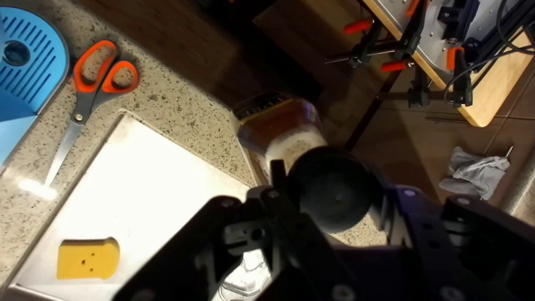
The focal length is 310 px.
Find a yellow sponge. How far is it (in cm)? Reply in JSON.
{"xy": [88, 257], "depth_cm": 56.7}
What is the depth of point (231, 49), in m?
1.301
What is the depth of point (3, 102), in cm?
32.8
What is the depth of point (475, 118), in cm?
61.4
